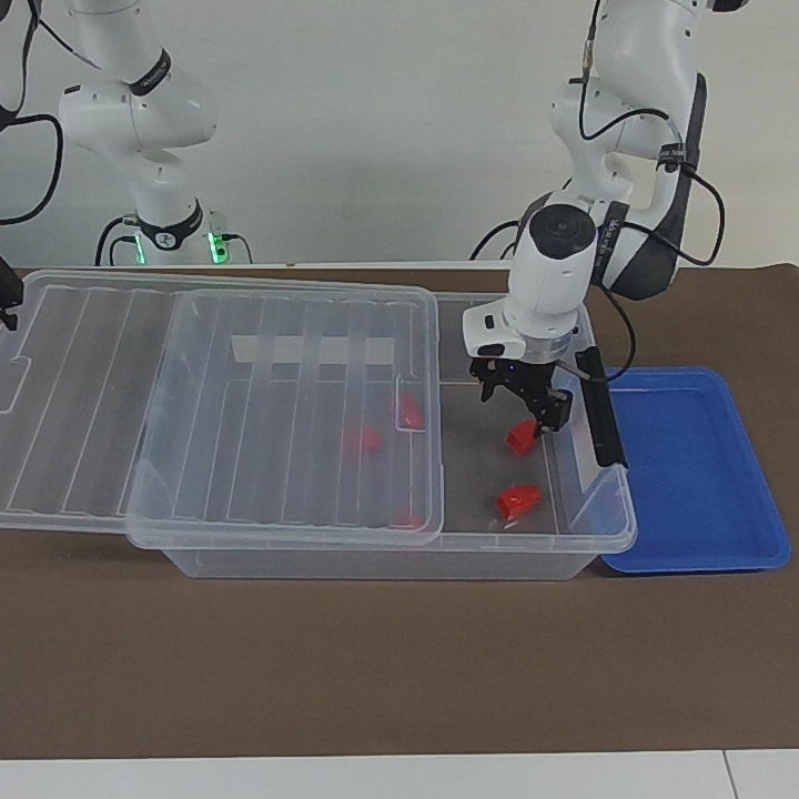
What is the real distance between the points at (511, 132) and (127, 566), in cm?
139.6
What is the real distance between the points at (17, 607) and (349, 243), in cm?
140.0
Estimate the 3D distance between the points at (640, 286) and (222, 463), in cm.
52.2
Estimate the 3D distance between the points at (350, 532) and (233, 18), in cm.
125.1
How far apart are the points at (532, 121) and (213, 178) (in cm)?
83.7
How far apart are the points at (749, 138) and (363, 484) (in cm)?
159.3
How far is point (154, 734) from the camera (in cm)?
79.2
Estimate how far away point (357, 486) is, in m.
0.786
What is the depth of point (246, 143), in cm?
172.8
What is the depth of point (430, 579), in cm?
90.7
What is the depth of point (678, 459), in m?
1.016
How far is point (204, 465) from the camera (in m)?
0.802
